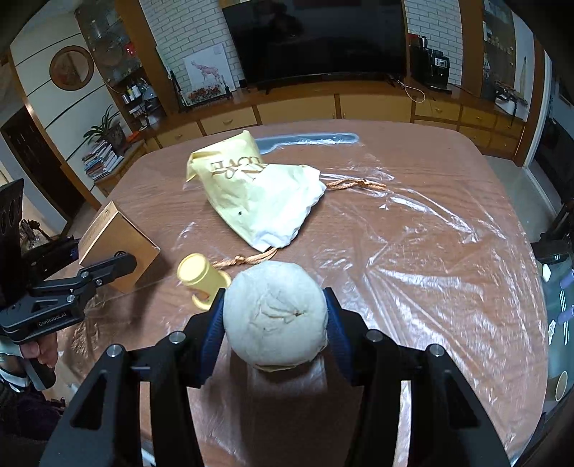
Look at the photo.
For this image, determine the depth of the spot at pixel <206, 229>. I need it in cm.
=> 23.4 centimeters
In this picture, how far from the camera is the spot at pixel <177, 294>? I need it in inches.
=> 7.6 inches
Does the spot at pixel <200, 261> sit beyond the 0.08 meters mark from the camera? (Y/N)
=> Y
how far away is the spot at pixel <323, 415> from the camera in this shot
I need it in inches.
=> 4.4 inches
